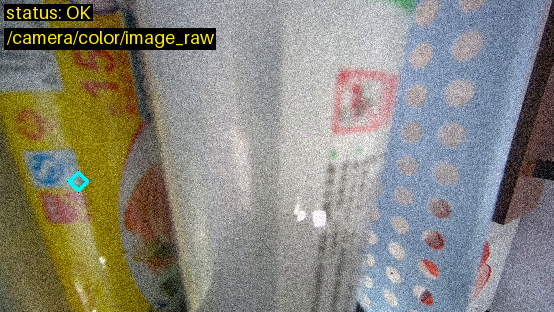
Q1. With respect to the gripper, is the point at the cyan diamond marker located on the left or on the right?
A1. left

